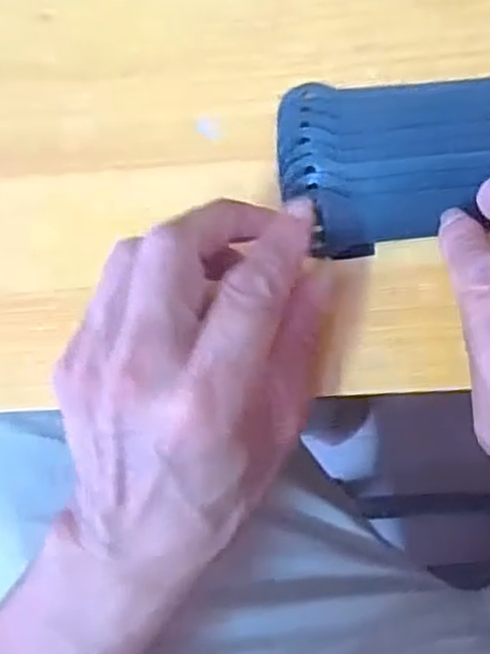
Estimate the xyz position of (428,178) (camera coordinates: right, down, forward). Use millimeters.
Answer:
(74, -60, 310)

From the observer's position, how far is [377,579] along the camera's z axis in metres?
0.417

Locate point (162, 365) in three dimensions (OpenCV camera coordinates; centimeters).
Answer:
(-2.6, 1.2, 26.5)

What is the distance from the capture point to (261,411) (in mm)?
279

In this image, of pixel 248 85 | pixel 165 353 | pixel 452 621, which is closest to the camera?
pixel 165 353

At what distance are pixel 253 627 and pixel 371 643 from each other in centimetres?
6.2

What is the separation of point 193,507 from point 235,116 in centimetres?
16.1

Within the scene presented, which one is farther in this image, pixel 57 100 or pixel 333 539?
pixel 333 539

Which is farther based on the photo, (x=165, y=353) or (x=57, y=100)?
(x=57, y=100)

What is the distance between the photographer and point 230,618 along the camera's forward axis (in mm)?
390

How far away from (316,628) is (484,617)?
8.9cm

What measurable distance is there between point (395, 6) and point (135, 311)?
0.554ft

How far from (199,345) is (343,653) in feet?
0.705

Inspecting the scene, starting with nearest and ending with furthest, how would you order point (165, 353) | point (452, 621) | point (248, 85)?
1. point (165, 353)
2. point (248, 85)
3. point (452, 621)

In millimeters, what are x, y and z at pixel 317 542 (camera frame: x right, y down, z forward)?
(39, 113, 422)

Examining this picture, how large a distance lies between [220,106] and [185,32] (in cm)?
3.4

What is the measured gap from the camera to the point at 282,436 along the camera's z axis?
0.970ft

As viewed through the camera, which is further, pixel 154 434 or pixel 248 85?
pixel 248 85

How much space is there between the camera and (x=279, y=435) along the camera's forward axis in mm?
294

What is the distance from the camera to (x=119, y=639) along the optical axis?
305 millimetres

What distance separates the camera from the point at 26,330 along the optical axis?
1.167 feet

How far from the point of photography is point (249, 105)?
33.6cm

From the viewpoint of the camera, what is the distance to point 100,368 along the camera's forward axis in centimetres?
27.8
